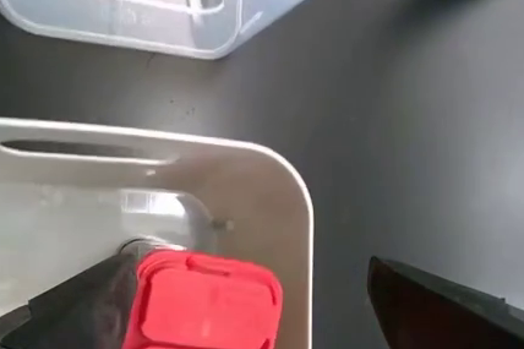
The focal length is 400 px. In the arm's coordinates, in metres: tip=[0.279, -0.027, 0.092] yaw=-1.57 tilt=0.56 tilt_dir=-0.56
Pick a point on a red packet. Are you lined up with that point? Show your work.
Red packet: at (196, 337)
Spot straight below the gripper: (238, 268)
Offset right in the image ≈ -0.014 m
Offset up in the image ≈ -0.020 m
Image right, in the arm's axes = (cos(yaw), sin(yaw)) = (cos(-1.57), sin(-1.57)) = (0.001, -1.000)
Image up, in the arm's axes = (-sin(yaw), cos(yaw)) = (1.000, 0.001)
Move = offset right · image right + offset up · image up = -0.014 · (0.001, -1.000) + (-0.020) · (1.000, 0.001) = (-0.020, 0.014) m
Target = tip + move = (0.279, -0.027) + (-0.020, 0.014) = (0.259, -0.013) m
Distance to move = √((-0.020)² + 0.014²) = 0.024 m
Lined up (within 0.02 m)? 0.024 ≥ 0.02, so no
